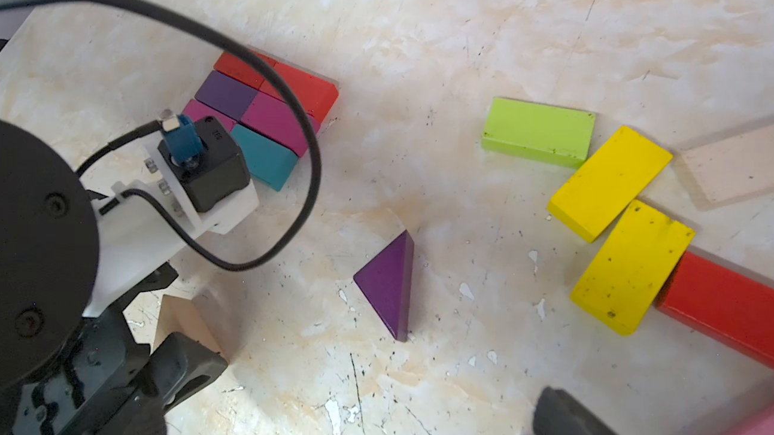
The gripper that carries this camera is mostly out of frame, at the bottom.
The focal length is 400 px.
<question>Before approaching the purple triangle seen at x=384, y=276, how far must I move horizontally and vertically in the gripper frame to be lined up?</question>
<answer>Right 19 millimeters; down 59 millimeters.</answer>
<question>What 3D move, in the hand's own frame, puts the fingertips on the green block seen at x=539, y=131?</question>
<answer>Right 116 millimeters; up 5 millimeters; forward 175 millimeters.</answer>
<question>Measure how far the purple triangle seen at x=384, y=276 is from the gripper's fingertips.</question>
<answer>~139 millimeters.</answer>
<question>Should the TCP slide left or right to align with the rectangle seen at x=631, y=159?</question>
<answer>Right.</answer>
